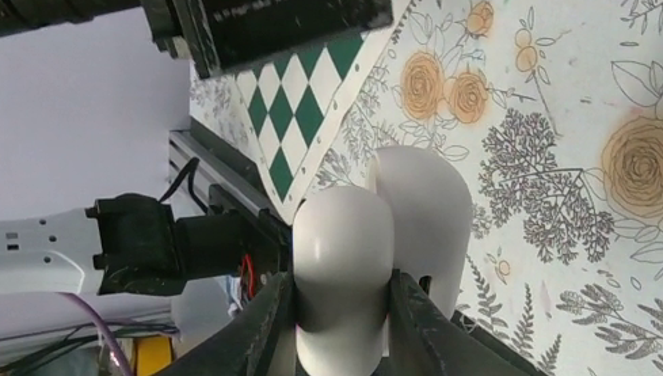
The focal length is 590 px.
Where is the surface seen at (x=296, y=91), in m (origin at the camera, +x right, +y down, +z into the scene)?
(-0.028, -0.078, 0.481)

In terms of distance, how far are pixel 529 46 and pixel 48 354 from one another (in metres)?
0.836

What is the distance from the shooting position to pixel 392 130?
0.370 metres

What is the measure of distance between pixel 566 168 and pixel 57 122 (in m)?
0.697

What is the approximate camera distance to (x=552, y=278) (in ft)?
0.876

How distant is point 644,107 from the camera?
22.4cm

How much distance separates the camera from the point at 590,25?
24.2cm

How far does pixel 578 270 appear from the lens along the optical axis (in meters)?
0.254

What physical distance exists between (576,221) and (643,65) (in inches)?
2.76

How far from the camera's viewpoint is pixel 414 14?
0.344 metres

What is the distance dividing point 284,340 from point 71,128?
760 mm

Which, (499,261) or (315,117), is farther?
(315,117)

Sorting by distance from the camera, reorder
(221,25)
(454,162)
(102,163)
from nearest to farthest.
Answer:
(221,25) → (454,162) → (102,163)

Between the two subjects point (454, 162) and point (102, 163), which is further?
point (102, 163)

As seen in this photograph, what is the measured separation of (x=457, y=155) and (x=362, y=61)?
111 mm

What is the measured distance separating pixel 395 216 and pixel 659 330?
0.142 metres

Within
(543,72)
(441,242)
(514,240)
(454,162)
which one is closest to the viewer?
(441,242)

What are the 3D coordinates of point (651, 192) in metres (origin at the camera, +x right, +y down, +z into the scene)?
(0.124, 0.002, 0.223)

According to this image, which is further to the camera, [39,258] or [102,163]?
[102,163]

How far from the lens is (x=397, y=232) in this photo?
0.151 meters

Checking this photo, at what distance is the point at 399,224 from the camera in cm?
15.1

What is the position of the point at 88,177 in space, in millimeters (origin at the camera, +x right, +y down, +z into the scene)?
(-334, -14, 817)

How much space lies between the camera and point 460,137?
31.6 cm
